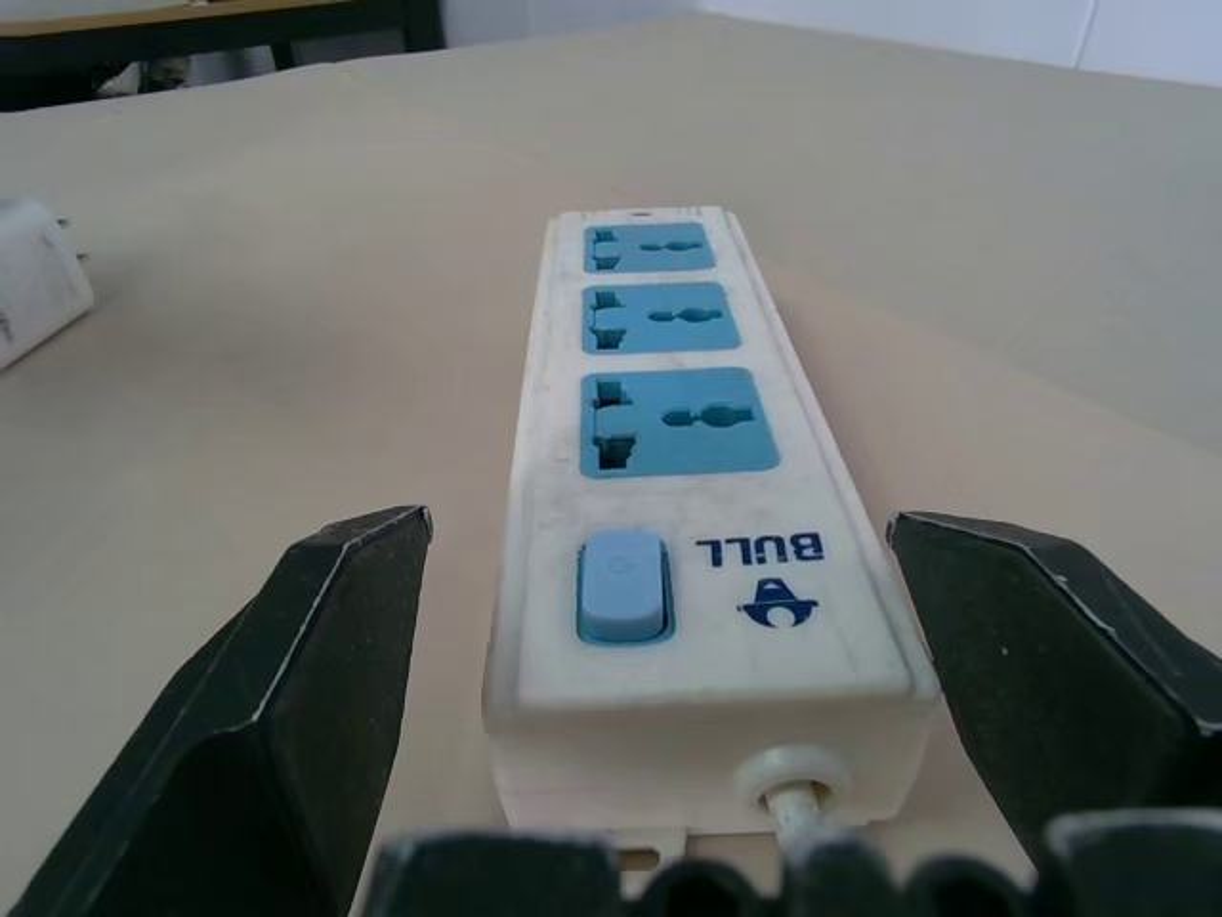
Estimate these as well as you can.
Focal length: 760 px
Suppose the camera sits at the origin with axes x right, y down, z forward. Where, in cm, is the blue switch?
(0.3, 1.7, 10.1)

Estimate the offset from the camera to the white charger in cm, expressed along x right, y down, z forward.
(-18.7, -5.6, 24.5)

